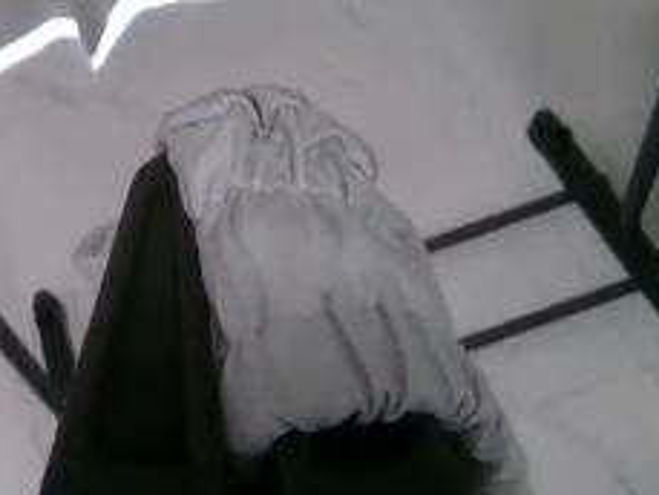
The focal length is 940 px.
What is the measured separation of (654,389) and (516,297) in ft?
0.600

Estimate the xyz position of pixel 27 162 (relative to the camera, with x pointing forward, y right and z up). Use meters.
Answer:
(1.403, -0.468, 0.131)

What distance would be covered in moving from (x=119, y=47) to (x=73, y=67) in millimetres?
84

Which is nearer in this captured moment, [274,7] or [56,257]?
[56,257]

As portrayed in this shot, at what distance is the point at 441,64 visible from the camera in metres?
1.454

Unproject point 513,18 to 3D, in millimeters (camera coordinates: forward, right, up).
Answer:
(1492, 273, 350)

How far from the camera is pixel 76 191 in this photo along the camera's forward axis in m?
1.370

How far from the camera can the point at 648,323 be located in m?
1.214

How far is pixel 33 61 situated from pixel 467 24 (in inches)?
27.48

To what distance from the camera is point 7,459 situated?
1.160 metres

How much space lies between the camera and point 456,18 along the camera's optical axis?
4.916 ft

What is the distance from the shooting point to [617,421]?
115.5cm

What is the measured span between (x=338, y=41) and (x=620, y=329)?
1.963 feet

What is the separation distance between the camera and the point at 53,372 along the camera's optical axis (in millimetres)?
1169

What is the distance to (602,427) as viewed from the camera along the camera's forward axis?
1152 millimetres

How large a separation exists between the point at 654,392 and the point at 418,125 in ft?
1.556

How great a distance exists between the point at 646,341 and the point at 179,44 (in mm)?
804

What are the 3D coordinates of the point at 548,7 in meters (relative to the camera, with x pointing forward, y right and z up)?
(1.501, 0.324, 0.367)

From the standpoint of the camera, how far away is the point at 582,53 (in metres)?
1.452
